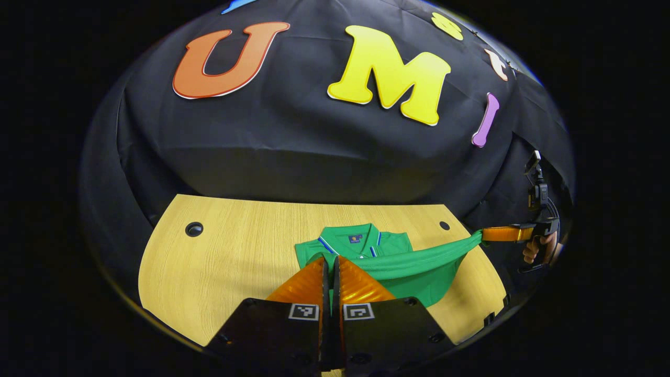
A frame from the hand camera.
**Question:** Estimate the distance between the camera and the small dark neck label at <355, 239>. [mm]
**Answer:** 410

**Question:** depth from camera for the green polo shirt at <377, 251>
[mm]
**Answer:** 380

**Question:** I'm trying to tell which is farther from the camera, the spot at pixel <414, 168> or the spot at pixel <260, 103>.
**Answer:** spot at pixel <414, 168>

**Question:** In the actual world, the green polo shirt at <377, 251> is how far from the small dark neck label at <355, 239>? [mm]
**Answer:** 66

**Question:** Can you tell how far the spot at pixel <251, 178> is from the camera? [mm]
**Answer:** 411

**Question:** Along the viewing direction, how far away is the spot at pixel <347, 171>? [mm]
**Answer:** 455

